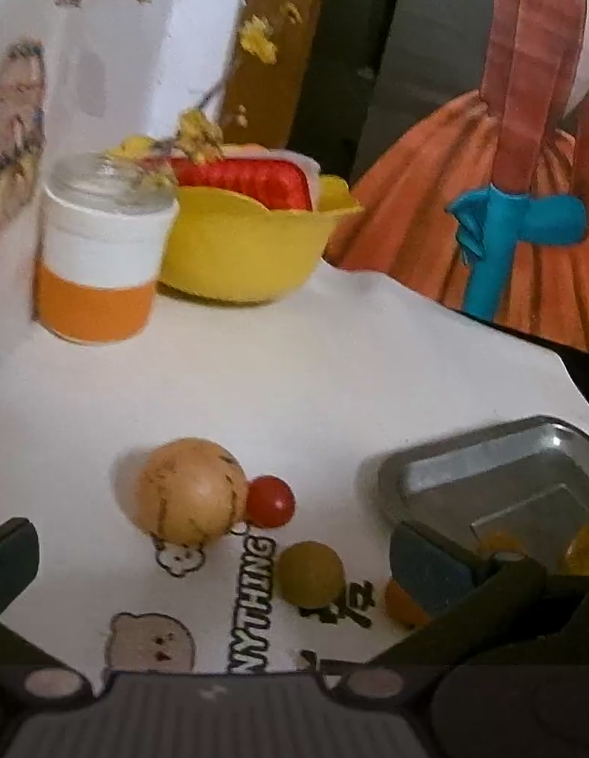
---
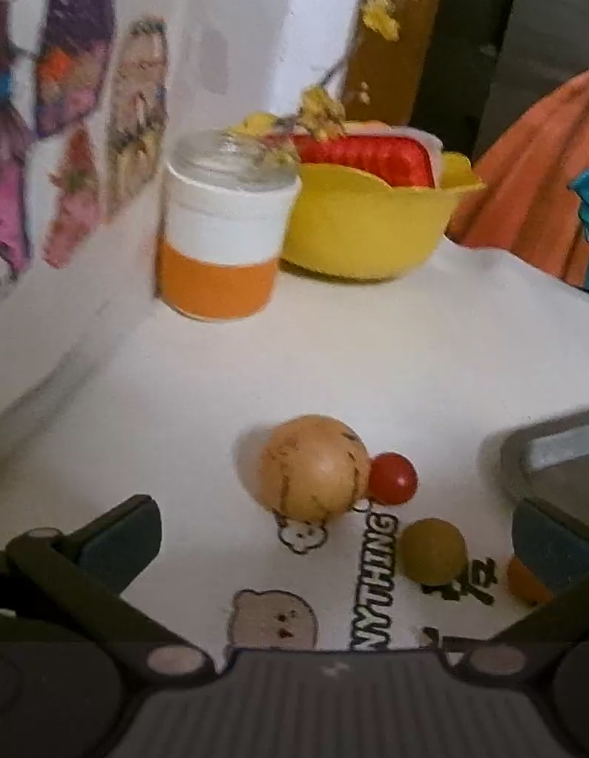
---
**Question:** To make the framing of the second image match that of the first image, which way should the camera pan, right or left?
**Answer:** right

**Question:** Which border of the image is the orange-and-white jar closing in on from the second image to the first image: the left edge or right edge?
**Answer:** left edge

